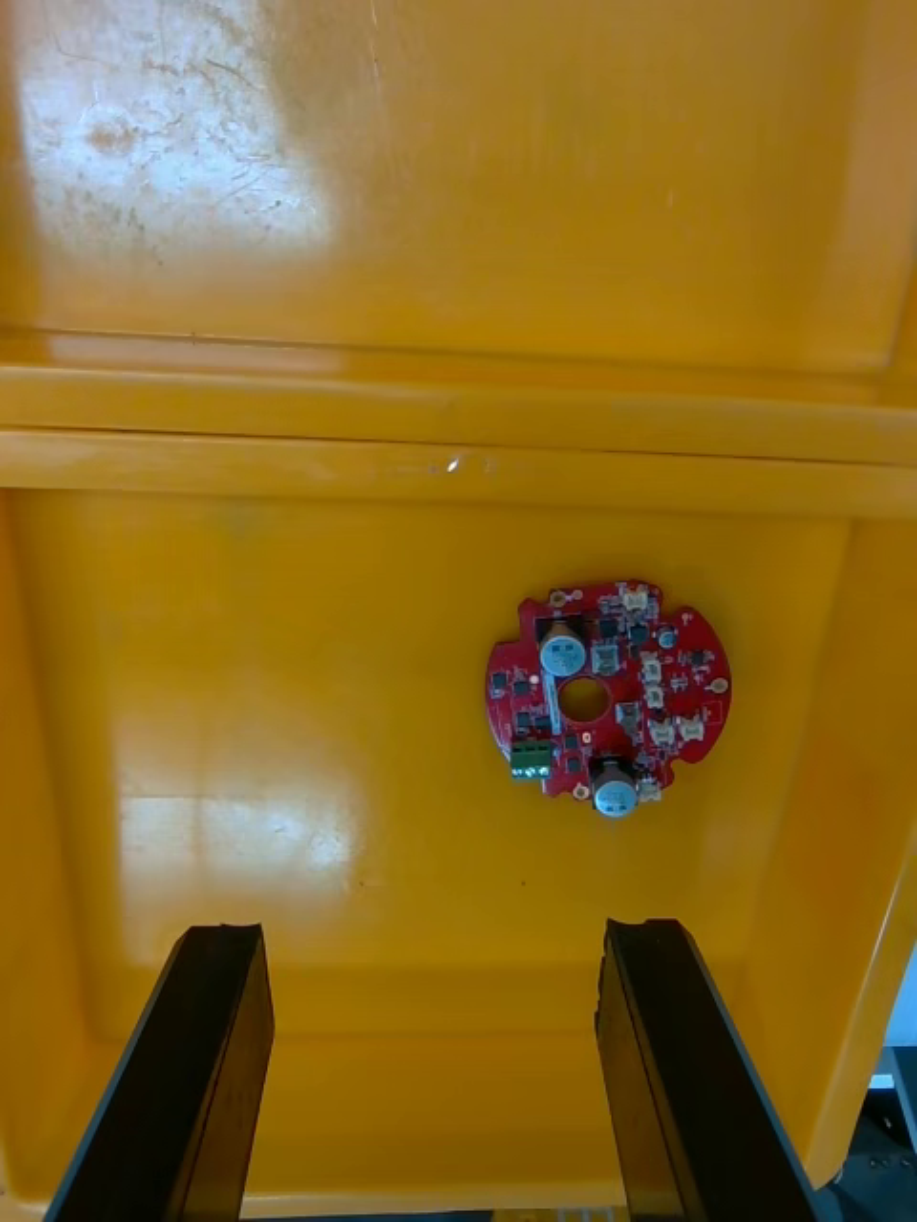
which way would the yellow bin located at column 287, row 384 have to go, left or right, to be in the middle of the frame horizontally?
A: left B: right
=> B
The round red circuit board located at column 654, row 690 stays put; if you carried the yellow bin located at column 287, row 384 there, would you move it right or left across the image?
A: left B: right
=> B
Imagine the robot picked up the yellow bin located at column 287, row 384 and placed it at the round red circuit board located at column 654, row 690. Would it have moved the object closer to the camera or farther from the camera?
A: farther B: closer
=> A
To get the yellow bin located at column 287, row 384 to the round red circuit board located at column 654, row 690, which way does it have to go in the frame: down or up?
A: up B: down
=> B
Does the round red circuit board located at column 654, row 690 measure narrower than 5.3 in?
A: Yes B: No
=> A
